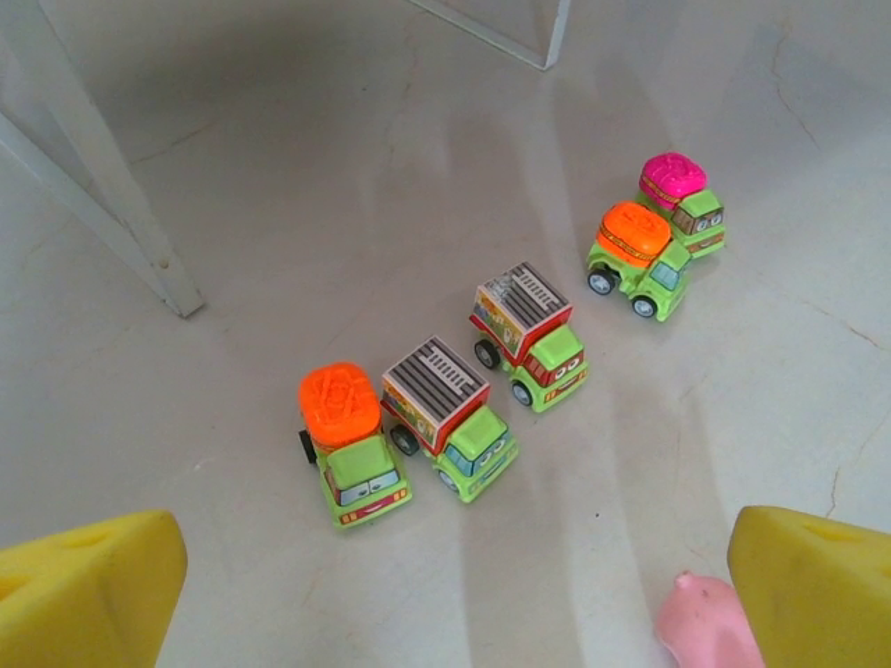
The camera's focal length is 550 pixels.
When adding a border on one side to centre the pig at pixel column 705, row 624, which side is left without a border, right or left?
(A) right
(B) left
B
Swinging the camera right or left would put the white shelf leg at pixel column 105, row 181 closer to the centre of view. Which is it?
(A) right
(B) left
B
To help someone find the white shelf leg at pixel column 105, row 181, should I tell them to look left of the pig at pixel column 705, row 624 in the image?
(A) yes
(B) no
A
